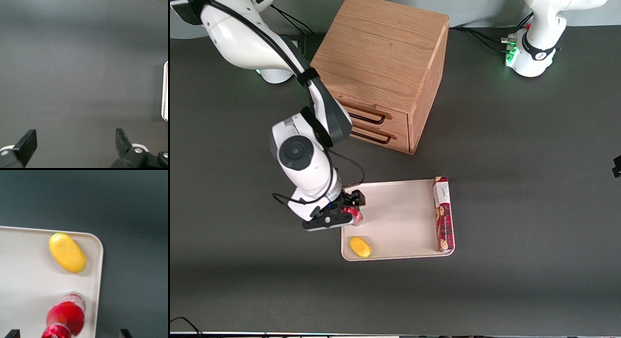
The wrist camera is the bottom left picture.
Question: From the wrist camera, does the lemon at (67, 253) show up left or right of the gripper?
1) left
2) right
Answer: 1

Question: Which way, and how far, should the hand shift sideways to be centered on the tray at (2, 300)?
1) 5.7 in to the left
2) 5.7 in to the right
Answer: 1

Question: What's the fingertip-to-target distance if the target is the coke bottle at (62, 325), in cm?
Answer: 1.9 cm

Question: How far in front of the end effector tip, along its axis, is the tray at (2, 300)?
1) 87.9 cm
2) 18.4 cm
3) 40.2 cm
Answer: 2

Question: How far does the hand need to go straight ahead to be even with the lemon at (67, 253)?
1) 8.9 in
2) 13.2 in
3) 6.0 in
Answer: 3

